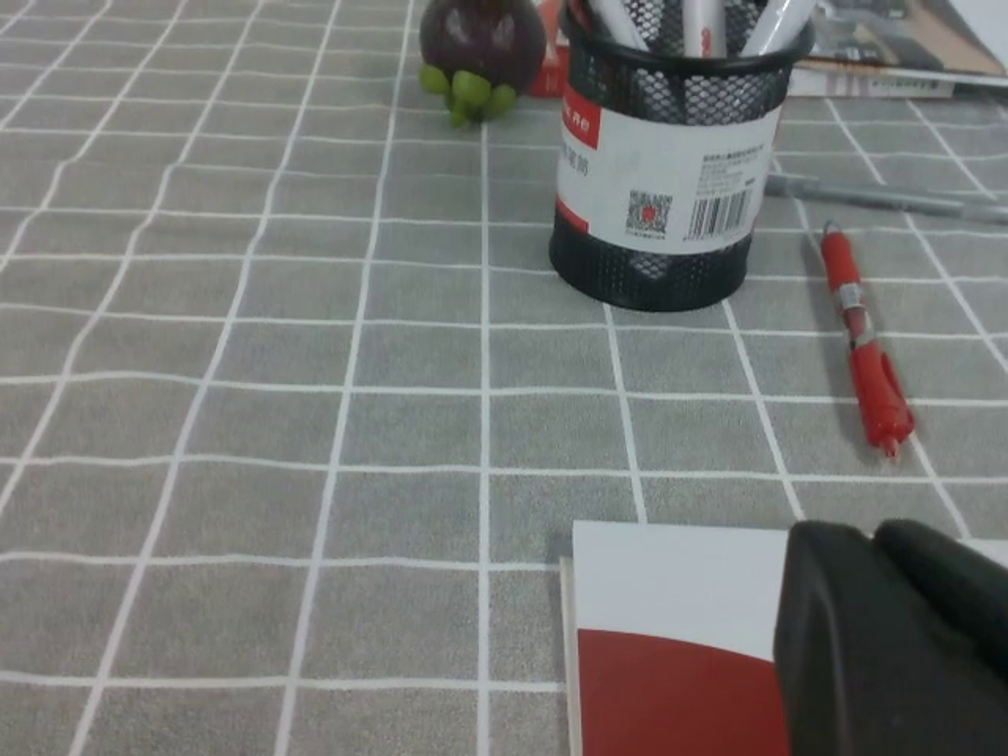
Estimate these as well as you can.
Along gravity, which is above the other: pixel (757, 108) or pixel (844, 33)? pixel (757, 108)
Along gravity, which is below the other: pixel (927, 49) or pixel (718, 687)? pixel (718, 687)
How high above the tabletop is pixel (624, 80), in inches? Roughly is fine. 4
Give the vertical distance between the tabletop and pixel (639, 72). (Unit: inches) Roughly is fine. 4
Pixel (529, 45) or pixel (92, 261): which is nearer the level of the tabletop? pixel (92, 261)
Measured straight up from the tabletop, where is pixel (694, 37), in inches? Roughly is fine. 4
